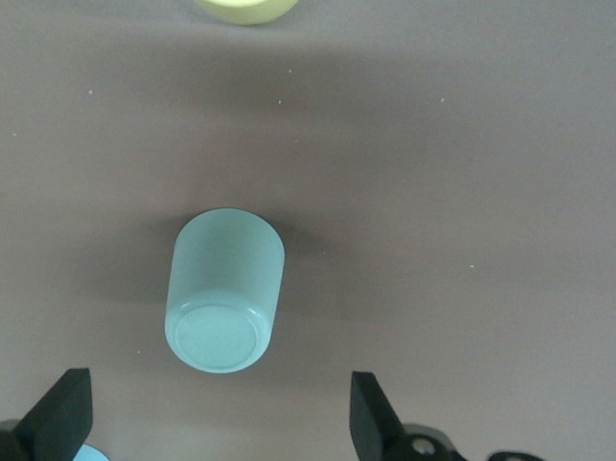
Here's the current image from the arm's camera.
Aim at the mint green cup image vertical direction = up
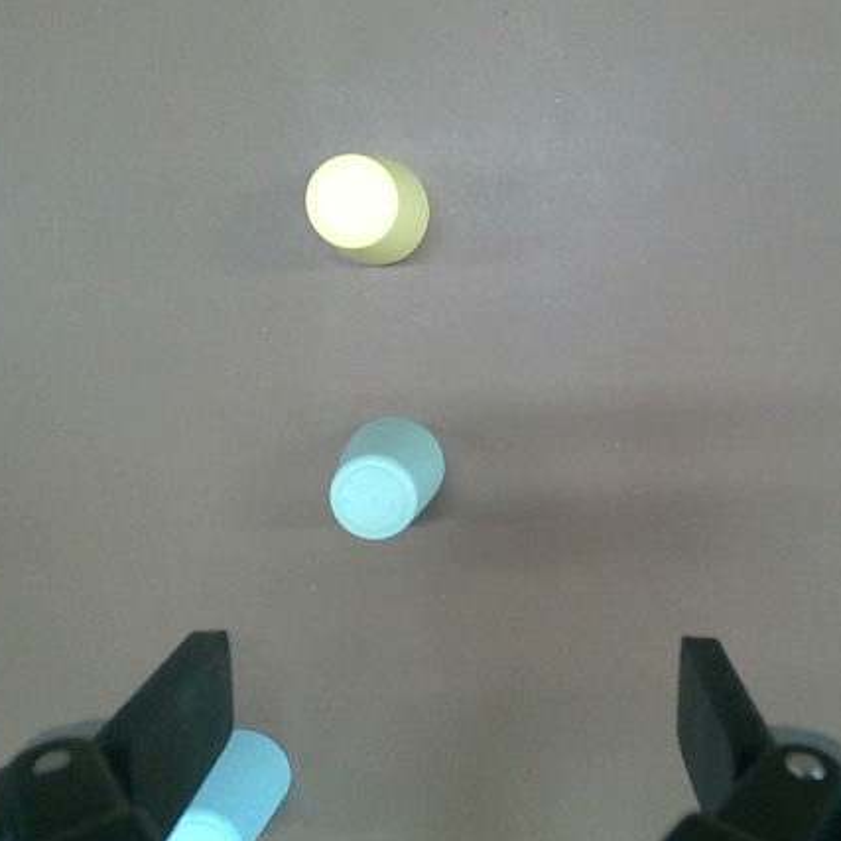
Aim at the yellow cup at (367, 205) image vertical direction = up
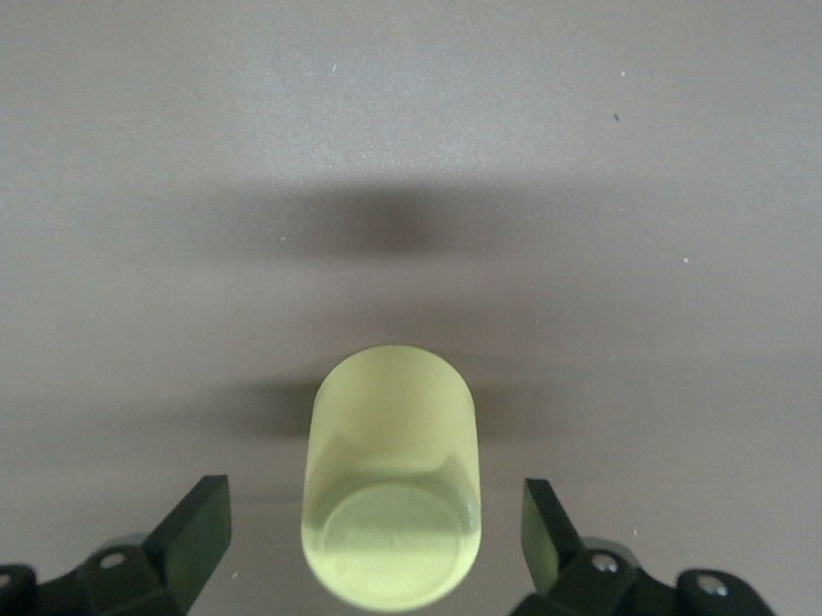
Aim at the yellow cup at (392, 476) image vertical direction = up
